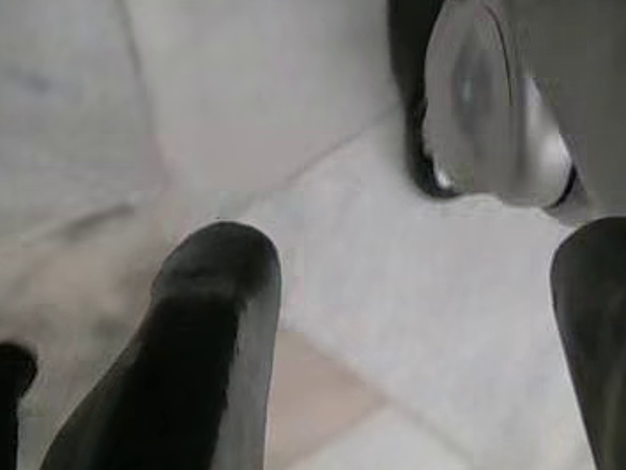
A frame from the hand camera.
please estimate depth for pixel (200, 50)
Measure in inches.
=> The camera is 22.4 inches from pixel (200, 50).
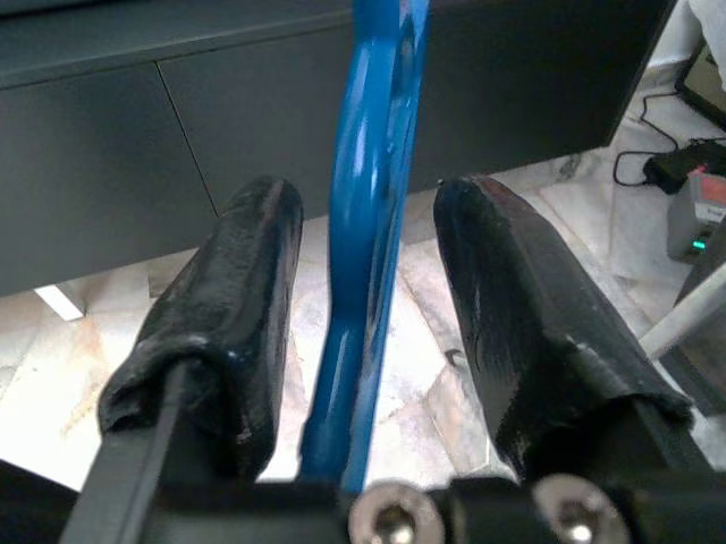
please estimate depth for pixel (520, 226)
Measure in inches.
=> The camera is 2.8 inches from pixel (520, 226).
